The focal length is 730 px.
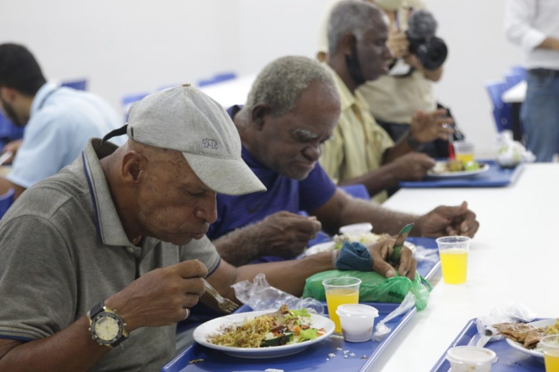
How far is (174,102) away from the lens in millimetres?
1442

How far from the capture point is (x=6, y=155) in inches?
174

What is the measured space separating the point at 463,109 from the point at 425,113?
4.61 meters

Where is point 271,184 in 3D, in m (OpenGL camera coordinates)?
(-0.03, 0.00, -2.44)

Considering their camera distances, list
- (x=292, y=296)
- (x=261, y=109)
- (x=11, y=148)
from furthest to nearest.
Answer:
(x=11, y=148), (x=261, y=109), (x=292, y=296)

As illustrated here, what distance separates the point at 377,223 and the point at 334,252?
2.44 feet

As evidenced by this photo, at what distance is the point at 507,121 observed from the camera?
6.02 m

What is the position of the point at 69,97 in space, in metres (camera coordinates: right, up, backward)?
(-1.03, 0.43, -3.56)

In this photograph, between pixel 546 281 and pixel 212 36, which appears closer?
pixel 546 281

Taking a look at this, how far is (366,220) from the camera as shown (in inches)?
103

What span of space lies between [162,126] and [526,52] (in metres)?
3.84

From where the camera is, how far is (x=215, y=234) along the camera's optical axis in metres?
2.34

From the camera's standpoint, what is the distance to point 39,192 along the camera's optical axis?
1.46 meters

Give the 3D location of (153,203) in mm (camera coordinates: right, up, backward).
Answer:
(-255, -35, -1475)

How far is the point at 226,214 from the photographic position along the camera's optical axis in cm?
231

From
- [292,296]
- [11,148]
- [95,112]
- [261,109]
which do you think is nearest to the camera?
[292,296]

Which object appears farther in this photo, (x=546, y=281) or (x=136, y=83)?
(x=136, y=83)

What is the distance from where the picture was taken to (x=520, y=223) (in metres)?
2.47

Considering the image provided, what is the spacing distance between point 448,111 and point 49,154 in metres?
2.20

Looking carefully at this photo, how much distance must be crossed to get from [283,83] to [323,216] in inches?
25.6

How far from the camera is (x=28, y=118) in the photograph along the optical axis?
4062 millimetres

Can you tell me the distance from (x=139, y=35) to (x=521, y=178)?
5171 mm

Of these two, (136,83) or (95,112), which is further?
(136,83)
